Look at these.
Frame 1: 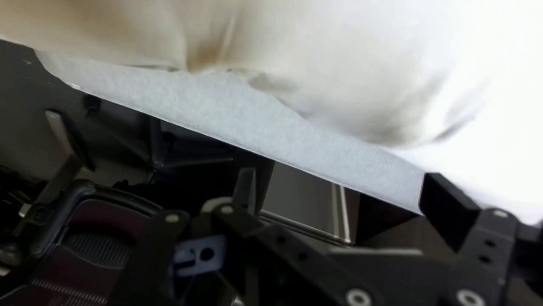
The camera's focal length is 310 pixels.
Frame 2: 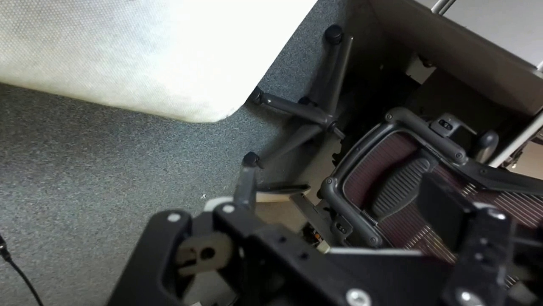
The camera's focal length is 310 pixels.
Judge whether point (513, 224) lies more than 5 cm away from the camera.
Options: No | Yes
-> Yes
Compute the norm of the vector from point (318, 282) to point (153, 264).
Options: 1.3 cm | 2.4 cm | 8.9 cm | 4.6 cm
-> 4.6 cm
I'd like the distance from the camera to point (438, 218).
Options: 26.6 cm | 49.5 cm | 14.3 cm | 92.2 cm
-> 14.3 cm
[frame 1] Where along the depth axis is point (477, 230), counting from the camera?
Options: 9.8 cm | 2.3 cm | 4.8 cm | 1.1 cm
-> 9.8 cm
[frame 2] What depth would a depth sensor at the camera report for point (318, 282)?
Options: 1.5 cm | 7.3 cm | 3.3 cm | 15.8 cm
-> 7.3 cm
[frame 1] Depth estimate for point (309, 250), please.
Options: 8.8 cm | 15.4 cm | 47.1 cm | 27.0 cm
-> 8.8 cm
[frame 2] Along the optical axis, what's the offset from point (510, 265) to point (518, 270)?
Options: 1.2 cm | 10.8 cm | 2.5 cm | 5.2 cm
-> 2.5 cm
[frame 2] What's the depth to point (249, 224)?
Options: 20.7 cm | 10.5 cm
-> 10.5 cm
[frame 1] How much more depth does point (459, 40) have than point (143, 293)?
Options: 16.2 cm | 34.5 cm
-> 16.2 cm
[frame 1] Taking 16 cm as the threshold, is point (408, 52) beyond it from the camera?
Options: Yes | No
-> Yes
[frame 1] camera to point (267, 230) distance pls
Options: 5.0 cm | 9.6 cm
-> 9.6 cm
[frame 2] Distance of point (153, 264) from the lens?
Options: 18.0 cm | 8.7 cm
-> 8.7 cm
